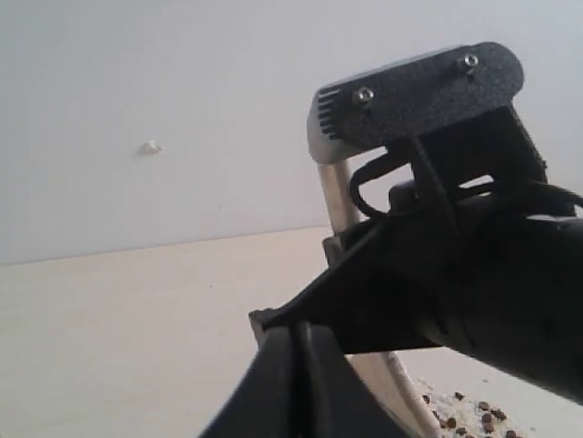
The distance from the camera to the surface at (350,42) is 70.5 cm.
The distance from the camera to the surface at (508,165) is 19.8 cm.
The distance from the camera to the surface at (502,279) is 17.1 cm.
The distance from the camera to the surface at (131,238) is 70.3 cm.
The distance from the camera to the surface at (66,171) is 64.3 cm.
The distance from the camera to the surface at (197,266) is 67.0 cm.
